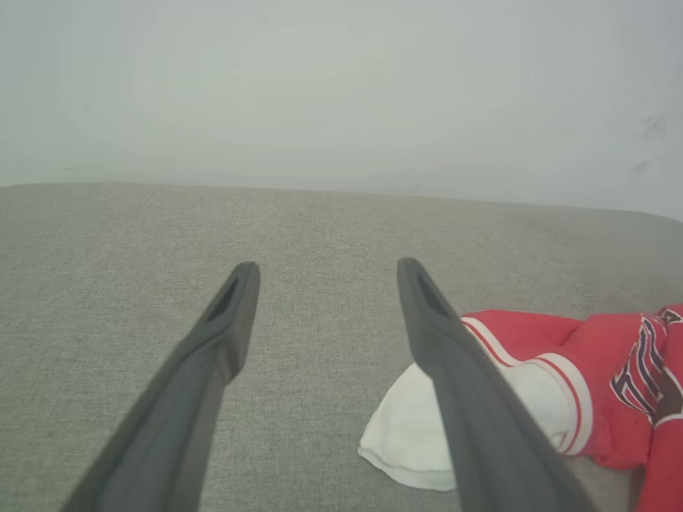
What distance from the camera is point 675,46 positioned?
22.12 inches

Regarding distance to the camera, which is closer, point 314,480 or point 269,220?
point 314,480

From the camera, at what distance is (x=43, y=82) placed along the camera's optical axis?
20.34 inches

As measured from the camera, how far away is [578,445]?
0.661 feet

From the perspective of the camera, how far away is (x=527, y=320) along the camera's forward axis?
0.27 m

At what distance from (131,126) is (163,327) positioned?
466 millimetres

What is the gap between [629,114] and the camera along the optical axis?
629 mm

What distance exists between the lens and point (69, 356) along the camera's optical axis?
236mm

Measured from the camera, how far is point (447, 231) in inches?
16.19

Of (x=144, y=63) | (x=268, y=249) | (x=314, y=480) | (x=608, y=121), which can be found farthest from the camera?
(x=608, y=121)

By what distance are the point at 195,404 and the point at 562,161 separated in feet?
2.63

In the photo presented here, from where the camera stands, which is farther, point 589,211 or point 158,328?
point 589,211

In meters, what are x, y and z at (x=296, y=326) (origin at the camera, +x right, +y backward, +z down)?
(-0.036, -0.274, 0.055)

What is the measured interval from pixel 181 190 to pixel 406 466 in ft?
1.34

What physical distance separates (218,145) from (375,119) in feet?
0.91

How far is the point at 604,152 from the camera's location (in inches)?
26.53

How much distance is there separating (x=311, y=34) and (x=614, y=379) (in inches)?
21.89

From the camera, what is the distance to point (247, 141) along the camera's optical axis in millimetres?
601

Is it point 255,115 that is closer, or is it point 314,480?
point 314,480

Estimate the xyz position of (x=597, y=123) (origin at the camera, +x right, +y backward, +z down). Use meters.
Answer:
(0.490, -0.637, -0.254)

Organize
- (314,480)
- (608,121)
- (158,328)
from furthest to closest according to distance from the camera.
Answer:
1. (608,121)
2. (158,328)
3. (314,480)

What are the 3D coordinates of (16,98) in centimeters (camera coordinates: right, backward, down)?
(-52.2, -52.7, -25.2)

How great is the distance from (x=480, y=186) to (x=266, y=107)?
44.0 cm
